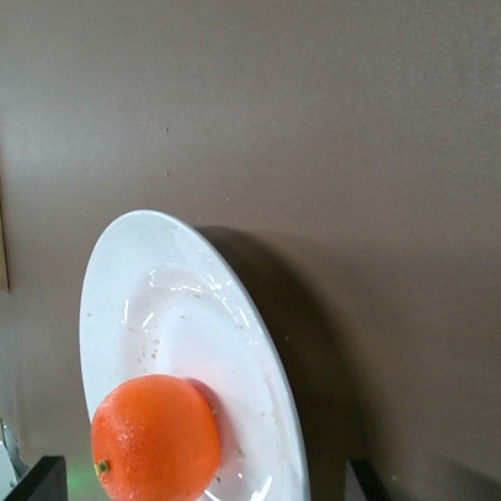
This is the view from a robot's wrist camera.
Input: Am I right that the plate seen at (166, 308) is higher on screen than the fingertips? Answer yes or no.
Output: yes
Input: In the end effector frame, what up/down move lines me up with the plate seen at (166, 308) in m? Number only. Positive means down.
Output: -0.039
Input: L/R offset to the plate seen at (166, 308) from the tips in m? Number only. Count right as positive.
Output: -0.033
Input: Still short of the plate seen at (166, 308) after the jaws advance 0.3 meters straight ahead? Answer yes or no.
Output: no
